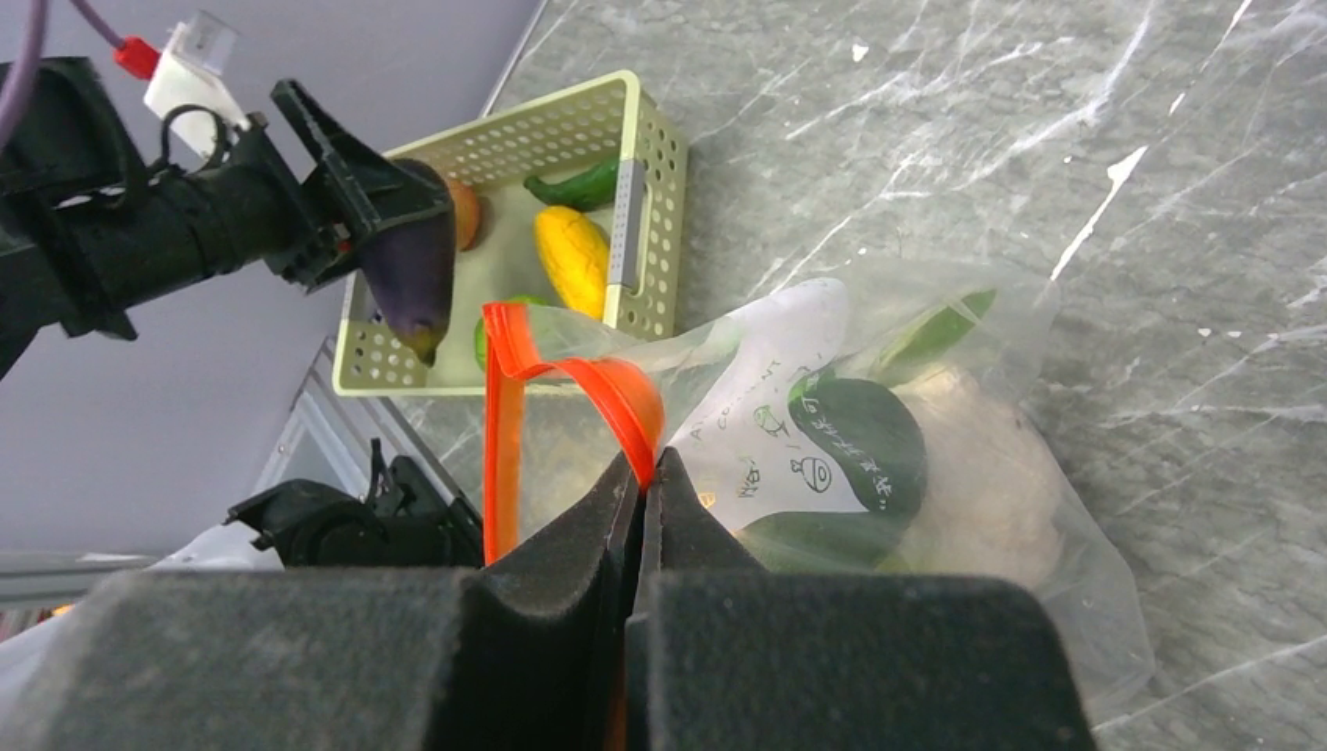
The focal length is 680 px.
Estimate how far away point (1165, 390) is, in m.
0.315
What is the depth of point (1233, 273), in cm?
30.9
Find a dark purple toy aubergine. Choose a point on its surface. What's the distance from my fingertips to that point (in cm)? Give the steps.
Where the fingertips would meet: at (649, 458), depth: about 14.9 cm
Dark purple toy aubergine: at (407, 257), depth: about 45.6 cm
Ahead = object depth - fingertip depth = 45.6 - 14.9 = 30.7 cm
Right of the fingertips: about -17.5 cm
Down from the fingertips: about -9.6 cm
Distance = sqrt(ahead^2 + right^2 + down^2) = sqrt(30.7^2 + (-17.5)^2 + (-9.6)^2) = 36.6 cm
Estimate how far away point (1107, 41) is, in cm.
35.6
